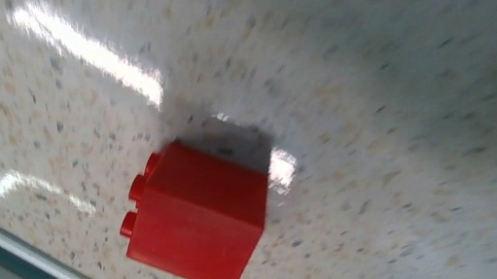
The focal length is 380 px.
depth reading for the red lego: 5 inches
